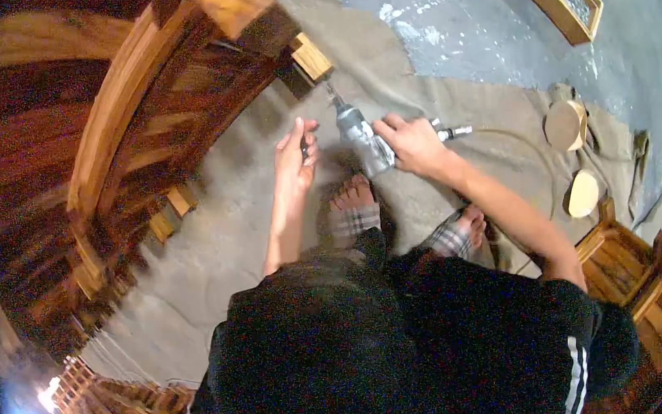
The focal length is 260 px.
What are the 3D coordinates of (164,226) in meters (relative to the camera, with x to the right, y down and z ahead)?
(-0.474, 0.060, 0.610)

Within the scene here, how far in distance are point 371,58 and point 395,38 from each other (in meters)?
0.068

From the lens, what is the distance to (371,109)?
1.491ft

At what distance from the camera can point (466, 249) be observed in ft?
1.563

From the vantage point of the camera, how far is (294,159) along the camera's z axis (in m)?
0.407

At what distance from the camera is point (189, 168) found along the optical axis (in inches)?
21.55

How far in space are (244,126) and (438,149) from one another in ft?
1.293

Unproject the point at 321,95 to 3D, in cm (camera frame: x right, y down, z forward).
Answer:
(-1.9, -22.0, 46.8)

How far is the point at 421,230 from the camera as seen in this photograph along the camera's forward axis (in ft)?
1.762

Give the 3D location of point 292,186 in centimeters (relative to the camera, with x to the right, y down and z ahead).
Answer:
(-6.0, -3.2, 39.9)

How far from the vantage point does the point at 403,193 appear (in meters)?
0.514

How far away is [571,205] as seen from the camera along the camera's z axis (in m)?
0.423

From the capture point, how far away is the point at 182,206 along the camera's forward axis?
0.581m

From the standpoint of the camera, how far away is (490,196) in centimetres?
31.8
